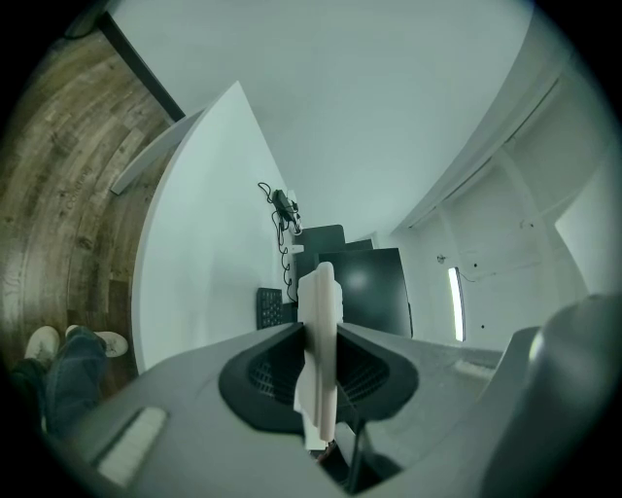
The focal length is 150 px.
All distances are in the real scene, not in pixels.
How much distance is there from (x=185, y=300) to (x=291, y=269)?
0.481m

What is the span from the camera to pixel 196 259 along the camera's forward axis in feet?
0.535

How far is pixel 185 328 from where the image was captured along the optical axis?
0.125 metres

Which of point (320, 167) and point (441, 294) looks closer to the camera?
point (320, 167)

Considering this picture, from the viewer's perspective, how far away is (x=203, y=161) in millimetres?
175

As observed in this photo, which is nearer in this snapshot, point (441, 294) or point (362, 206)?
point (362, 206)

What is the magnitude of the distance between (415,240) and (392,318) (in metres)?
3.351

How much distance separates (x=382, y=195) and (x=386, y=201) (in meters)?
0.180

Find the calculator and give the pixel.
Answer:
[320, 331]

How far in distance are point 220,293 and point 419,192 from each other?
235.4cm

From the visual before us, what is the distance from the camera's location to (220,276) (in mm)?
204

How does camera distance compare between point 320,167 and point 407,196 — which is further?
point 407,196

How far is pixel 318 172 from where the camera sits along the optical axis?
4.142 ft

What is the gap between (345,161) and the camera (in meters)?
1.167

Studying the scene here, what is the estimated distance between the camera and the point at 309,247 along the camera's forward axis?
2.162 ft

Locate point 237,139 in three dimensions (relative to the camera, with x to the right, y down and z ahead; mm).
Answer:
(-167, -249, 265)

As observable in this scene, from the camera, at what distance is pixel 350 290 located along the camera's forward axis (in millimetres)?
455

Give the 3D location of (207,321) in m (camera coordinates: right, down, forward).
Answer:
(-0.141, 0.097, 0.162)
